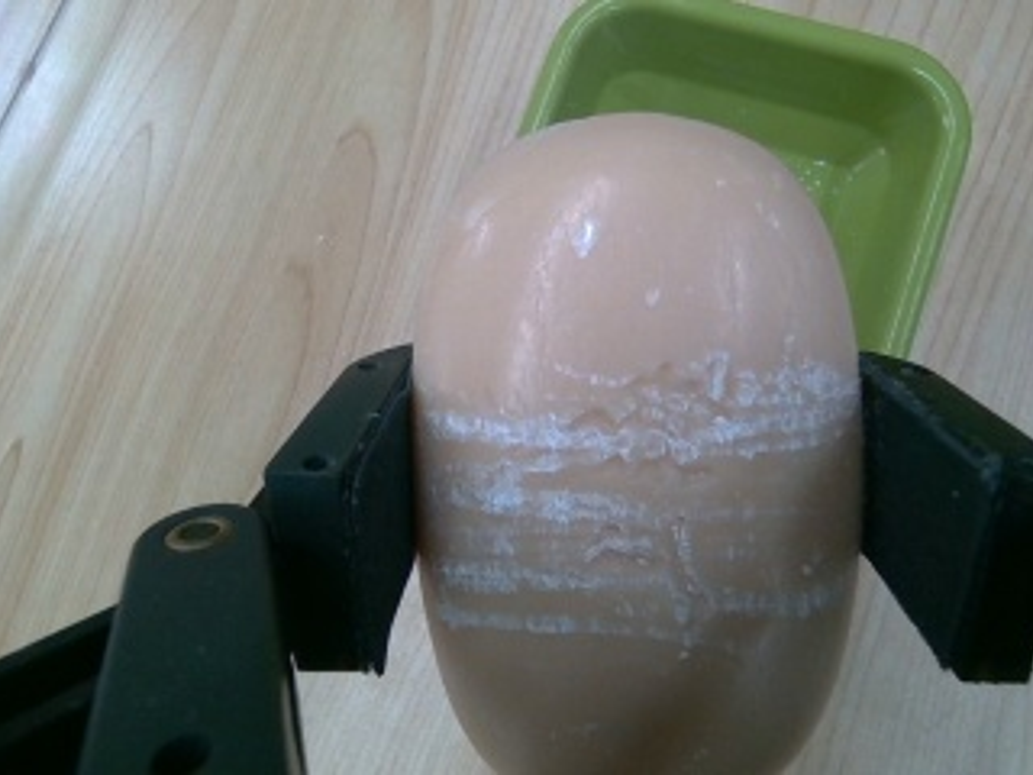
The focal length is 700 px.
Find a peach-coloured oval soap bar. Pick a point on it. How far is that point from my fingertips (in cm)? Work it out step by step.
Where the fingertips would meet: at (624, 400), depth ≈ 11.2 cm
Peach-coloured oval soap bar: at (640, 402), depth ≈ 7.1 cm
Ahead = object depth - fingertip depth = 7.1 - 11.2 = -4.1 cm
Right of the fingertips ≈ -0.2 cm
Down from the fingertips ≈ -0.1 cm
Total distance = sqrt(ahead^2 + right^2 + down^2) = sqrt((-4.1)^2 + (-0.2)^2 + (-0.1)^2) = 4.1 cm
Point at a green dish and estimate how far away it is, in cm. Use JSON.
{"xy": [831, 92], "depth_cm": 16.0}
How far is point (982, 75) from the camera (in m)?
0.179
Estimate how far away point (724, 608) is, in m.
0.072
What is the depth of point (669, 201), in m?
0.074
